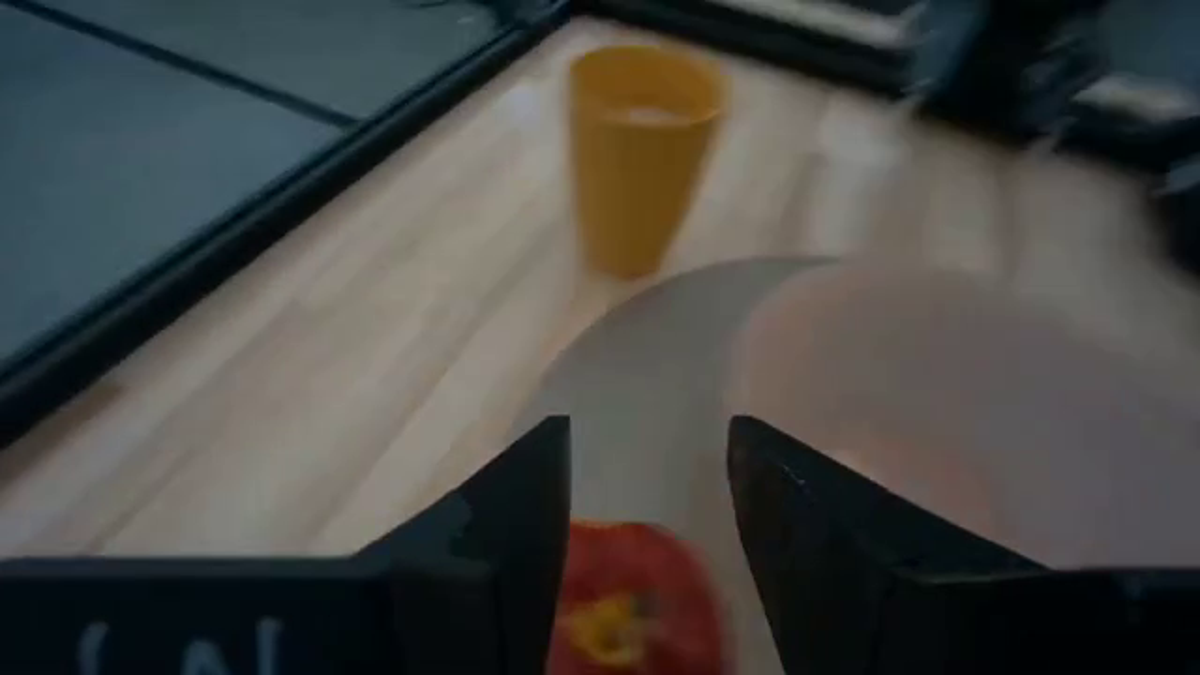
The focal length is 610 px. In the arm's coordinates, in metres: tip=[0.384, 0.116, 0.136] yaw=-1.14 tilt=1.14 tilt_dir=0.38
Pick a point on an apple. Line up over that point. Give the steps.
Apple: pixel (617, 597)
Spot straight below the gripper: (624, 582)
Offset right in the picture: about -0.002 m
Offset up in the picture: about -0.004 m
Picture right, in the arm's axes = (cos(yaw), sin(yaw)) = (cos(-1.14), sin(-1.14)) = (0.418, -0.909)
Picture up, in the arm's axes = (-sin(yaw), cos(yaw)) = (0.909, 0.418)
Move = offset right * picture right + offset up * picture up = -0.002 * (0.418, -0.909) + (-0.004) * (0.909, 0.418) = (-0.004, 0.000) m
Goal = tip + move = (0.384, 0.116) + (-0.004, 0.000) = (0.380, 0.116) m
Length of the move = sqrt((-0.004)^2 + 0.000^2) = 0.004 m
Lined up before the move (within 0.02 m)? 0.004 < 0.02, so yes
